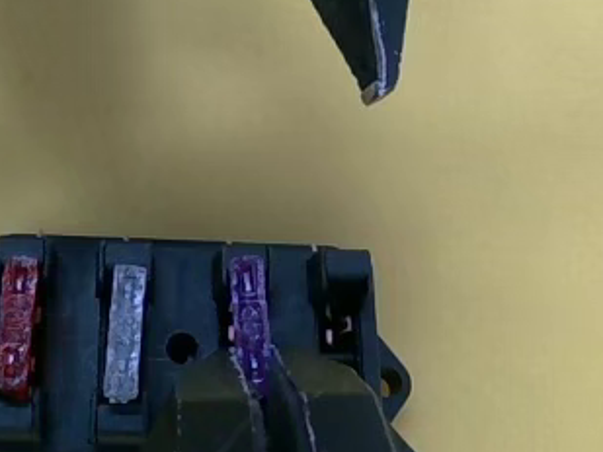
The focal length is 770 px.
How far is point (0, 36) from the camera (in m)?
0.149
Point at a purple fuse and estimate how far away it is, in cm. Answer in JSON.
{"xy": [246, 273], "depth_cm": 11.7}
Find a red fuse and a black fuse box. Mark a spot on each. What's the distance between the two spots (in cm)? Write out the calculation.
Red fuse: at (12, 373), depth ≈ 10.8 cm
Black fuse box: at (51, 445), depth ≈ 11.1 cm
Gap in the image plane ≈ 1.2 cm
Depth gap = 11.1 - 10.8 = 0.3 cm
Total distance = √(gap in the image plane² + depth gap²) = √(1.2² + 0.3²) = 1.2 cm
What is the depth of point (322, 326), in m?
0.123
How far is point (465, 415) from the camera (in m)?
0.134
